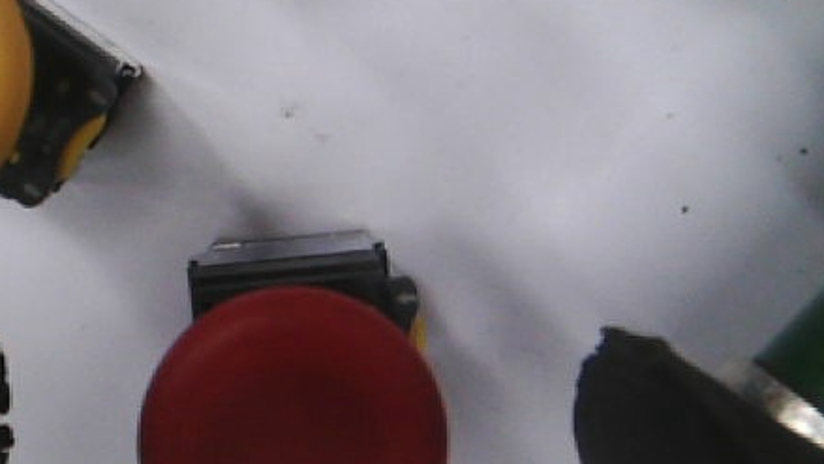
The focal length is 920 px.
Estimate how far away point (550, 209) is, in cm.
18.5
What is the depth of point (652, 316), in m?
0.186
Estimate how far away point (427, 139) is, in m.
0.184
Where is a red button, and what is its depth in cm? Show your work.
Location: (297, 444)
Endpoints: (139, 442), (445, 442)
Size in pixels = 445 - 139 = 306 px
Real size ~ 3.8 cm
Depth = focal length * real size / size in pixels = 920 * 3.8 / 306 = 11.4 cm
